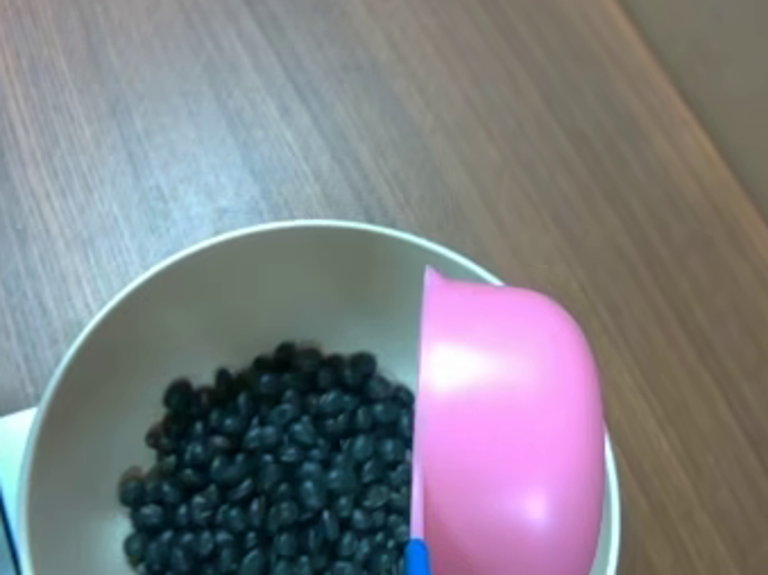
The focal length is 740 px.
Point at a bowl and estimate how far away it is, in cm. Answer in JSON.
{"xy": [295, 279], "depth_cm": 25.1}
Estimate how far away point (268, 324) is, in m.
0.262
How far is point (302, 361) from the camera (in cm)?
27.1
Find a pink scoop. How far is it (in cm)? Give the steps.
Location: (508, 410)
Opposite edges: (415, 450), (603, 454)
Size in pixels = sqrt((603 - 415)^2 + (454 - 450)^2) = 188 px
Physical size: about 3.2 cm
Depth = focal length * physical size / size in pixels = 740 * 3.2 / 188 = 12.6 cm
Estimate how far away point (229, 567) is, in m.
0.232
